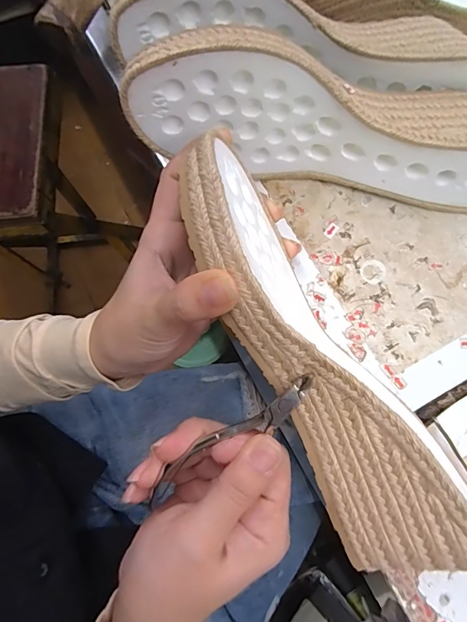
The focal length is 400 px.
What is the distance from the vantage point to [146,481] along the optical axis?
197 mm

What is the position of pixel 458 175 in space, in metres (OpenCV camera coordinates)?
(0.147, -0.088, 0.247)

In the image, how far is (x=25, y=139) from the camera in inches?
26.32

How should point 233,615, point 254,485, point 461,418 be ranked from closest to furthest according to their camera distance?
1. point 254,485
2. point 461,418
3. point 233,615

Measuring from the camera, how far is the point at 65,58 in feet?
4.018

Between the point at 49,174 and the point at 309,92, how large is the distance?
0.575 metres

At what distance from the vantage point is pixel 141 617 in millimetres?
173

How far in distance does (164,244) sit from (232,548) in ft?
0.517

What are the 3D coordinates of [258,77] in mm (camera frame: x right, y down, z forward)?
(16, -130, 226)

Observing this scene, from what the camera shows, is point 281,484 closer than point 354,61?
Yes

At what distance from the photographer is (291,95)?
9.30 inches

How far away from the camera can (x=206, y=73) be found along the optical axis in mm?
220

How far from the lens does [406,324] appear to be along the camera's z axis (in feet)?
0.832

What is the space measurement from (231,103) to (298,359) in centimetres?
15.7

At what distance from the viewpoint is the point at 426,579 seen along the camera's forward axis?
0.205 m

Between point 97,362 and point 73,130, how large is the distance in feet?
4.444

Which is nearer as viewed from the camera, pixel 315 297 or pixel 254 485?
pixel 254 485

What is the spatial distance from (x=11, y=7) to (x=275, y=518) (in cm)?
145.5

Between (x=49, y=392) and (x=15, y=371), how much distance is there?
0.024 meters

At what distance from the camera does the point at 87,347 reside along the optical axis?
23.6 centimetres

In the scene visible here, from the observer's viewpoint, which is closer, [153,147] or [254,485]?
[254,485]

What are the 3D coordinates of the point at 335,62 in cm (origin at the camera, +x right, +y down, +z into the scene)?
(6.9, -16.4, 26.3)

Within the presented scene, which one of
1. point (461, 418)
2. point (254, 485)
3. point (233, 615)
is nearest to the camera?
point (254, 485)
